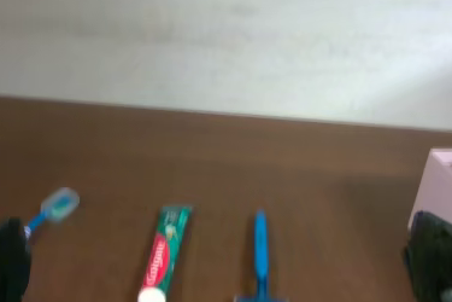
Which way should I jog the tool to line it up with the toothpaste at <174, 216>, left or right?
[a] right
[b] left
b

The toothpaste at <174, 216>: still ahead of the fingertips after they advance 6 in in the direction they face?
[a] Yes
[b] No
a

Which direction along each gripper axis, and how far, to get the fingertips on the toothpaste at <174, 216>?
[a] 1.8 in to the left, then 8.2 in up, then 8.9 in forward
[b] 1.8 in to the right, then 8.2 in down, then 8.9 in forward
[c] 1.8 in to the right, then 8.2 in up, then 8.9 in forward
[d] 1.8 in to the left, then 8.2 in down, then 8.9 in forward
d

